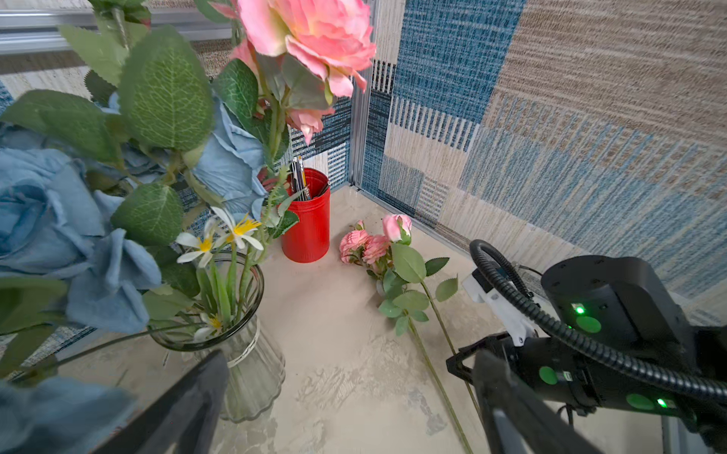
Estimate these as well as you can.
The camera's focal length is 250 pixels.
Relative to my fingertips, how far to the side is the vase at <256, 377>, in cm?
Answer: 11.2 centimeters to the left
Tell me the along-axis distance from the gripper's tips to the vase at <256, 377>. Use cm.
Answer: 12.7 centimeters
in the cam frame, jaws up or down toward the vase at <256, 377>
Answer: down
